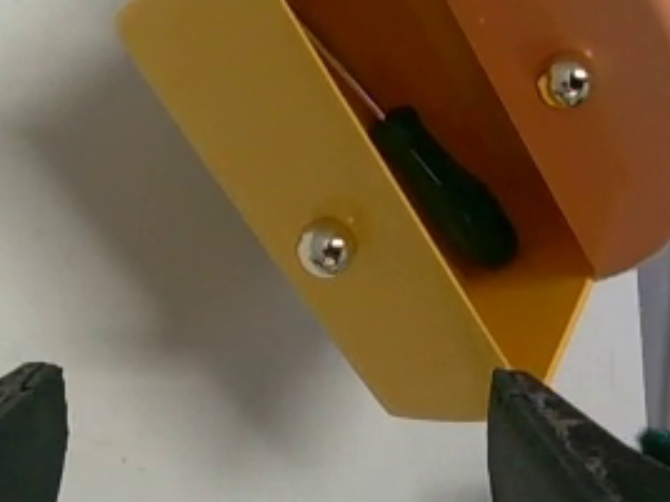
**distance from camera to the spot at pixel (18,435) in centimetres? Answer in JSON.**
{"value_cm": 12.5}

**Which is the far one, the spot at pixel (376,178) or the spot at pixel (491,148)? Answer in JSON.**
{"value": "spot at pixel (491,148)"}

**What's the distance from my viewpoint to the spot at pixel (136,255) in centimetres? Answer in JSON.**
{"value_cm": 47.9}

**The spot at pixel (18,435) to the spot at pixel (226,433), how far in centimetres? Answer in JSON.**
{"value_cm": 38.8}

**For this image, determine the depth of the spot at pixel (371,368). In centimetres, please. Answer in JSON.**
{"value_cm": 42.7}

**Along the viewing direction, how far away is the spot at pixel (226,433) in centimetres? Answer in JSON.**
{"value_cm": 50.6}

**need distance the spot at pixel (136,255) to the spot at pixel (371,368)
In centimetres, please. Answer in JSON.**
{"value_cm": 13.3}

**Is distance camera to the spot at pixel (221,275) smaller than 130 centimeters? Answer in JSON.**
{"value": true}

